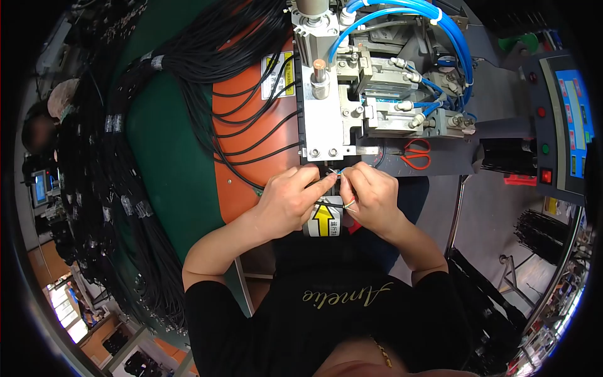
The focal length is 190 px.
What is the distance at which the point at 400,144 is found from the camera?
15.30 inches

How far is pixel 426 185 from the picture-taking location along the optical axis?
0.564m

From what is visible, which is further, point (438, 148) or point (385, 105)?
point (438, 148)

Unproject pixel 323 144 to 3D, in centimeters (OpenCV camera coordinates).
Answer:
(2.0, -4.6, 20.9)

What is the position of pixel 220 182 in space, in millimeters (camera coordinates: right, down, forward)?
(-147, -7, 314)

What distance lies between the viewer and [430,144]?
378 millimetres

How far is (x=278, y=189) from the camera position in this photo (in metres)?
0.232

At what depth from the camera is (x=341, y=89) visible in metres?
0.233

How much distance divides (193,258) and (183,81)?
33.3 cm

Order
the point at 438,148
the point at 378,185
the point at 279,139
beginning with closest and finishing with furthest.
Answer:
the point at 378,185
the point at 279,139
the point at 438,148

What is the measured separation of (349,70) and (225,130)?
0.704ft

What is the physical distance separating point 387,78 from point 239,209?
1.030 feet

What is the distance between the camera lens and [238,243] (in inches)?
10.05

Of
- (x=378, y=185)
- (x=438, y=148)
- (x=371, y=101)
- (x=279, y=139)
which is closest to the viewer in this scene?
(x=371, y=101)

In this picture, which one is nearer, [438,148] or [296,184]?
[296,184]

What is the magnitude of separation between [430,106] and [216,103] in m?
0.345

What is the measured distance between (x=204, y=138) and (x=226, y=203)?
0.123 m

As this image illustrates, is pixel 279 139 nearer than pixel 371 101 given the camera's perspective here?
No

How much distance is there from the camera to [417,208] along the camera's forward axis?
547mm

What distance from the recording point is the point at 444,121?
9.12 inches

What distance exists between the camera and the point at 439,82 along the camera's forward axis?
22.0 cm

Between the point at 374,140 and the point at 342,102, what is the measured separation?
0.193 m

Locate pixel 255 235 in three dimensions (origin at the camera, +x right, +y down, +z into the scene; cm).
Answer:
(-6.7, 6.6, 25.3)
